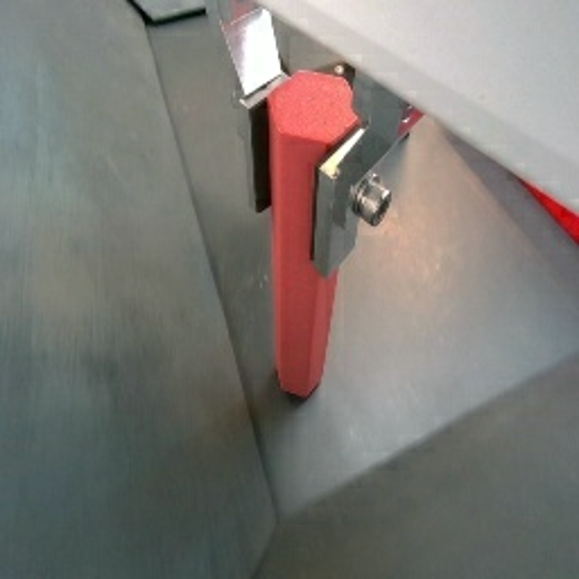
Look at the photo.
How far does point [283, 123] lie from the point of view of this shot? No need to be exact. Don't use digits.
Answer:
twelve centimetres
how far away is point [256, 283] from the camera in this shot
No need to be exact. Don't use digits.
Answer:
twenty-eight centimetres
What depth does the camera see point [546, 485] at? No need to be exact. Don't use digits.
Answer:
sixteen centimetres
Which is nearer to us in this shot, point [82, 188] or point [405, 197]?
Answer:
point [82, 188]
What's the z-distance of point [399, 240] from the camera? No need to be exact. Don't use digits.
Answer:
thirty centimetres
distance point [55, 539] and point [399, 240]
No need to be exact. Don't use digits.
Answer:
twenty-seven centimetres
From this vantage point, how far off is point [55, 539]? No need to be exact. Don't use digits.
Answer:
twelve centimetres
